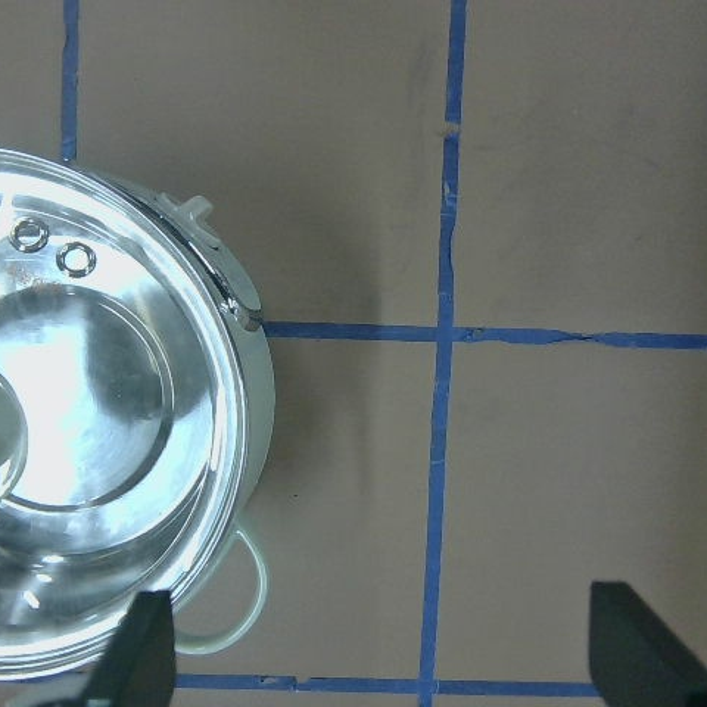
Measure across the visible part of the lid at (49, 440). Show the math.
Physical size ≈ 23.2 cm
Opposite edges: (49, 162), (49, 672)
Apparent size = 672 - 162 = 510 px
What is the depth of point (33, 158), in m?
0.29
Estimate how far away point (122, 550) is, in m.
0.39
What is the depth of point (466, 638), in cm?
45.5
